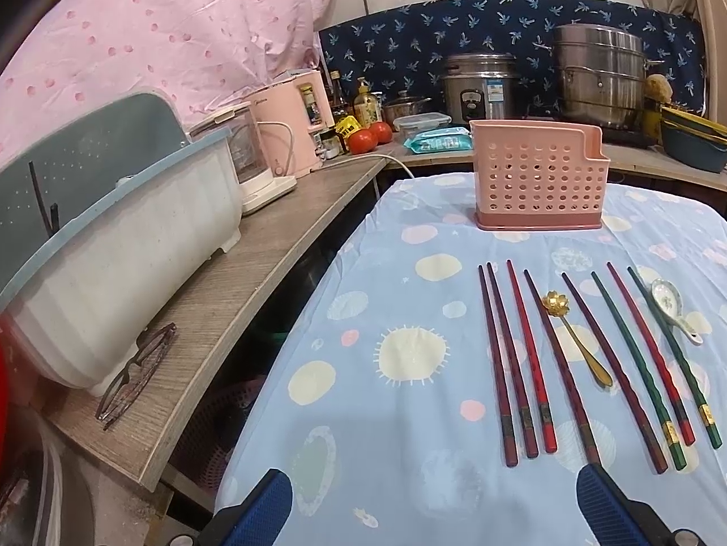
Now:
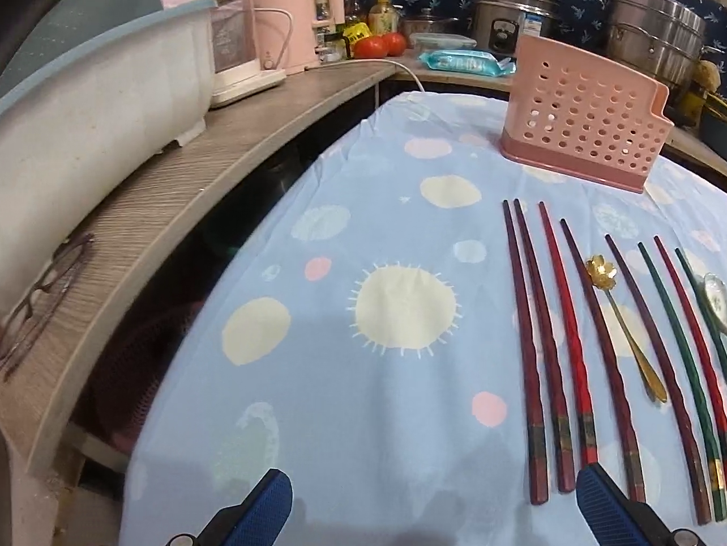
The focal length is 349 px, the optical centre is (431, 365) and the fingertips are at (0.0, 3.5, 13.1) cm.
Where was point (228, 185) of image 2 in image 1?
[274, 284]
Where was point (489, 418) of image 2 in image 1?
[473, 416]
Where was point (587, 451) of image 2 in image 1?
[545, 427]
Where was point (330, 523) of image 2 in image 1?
[371, 493]
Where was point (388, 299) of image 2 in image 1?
[399, 351]
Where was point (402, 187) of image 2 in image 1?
[402, 270]
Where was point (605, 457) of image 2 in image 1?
[562, 433]
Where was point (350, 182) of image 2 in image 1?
[364, 273]
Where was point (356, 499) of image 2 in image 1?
[387, 476]
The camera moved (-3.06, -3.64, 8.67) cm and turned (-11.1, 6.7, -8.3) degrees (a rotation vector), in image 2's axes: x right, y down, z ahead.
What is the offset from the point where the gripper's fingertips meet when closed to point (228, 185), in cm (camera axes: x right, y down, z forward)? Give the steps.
Match in image 1: (274, 284)
Lens distortion: too large to triangulate
Estimated depth ≈ 21.9 cm
Right of the camera ≈ -16.4 cm
Down from the camera ≈ -14.5 cm
Offset = (right, down, depth) - fingertips = (-16.4, -14.5, 21.9) - (0.0, 3.5, 13.1) = (-16.4, -18.0, 8.8) cm
If I closed now, would that point be between the fingertips? no
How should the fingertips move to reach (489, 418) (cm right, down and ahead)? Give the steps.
Match in image 1: (473, 416)
Lens distortion: small
Corrected for the turn = (473, 416) rotated by (11.1, -6.7, 8.3) degrees = (429, 351)
Shift in y = 351 - 418 = -67 px
Pixels from centre = 351 - 365 = -14 px
Depth = (focal length × move down - pixels from centre × move ahead) / shift = (349 × (-3.64) - (-14) × 8.67) / (-67) = (-1270.36 - (-121.38)) / (-67) = -1148.98 / (-67) = 17.1 cm
Right of the camera = (x - centre x) × depth / focal length = (489 - 431) × 17.1 / 349 = 2.8 cm
Down from the camera = (y - centre y) × depth / focal length = (418 - 365) × 17.1 / 349 = 2.6 cm
Offset = (right, down, depth) - fingertips = (2.8, 2.6, 17.1) - (0.0, 3.5, 13.1) = (2.8, -0.9, 4.0) cm
If I closed now, would that point be between the fingertips? no
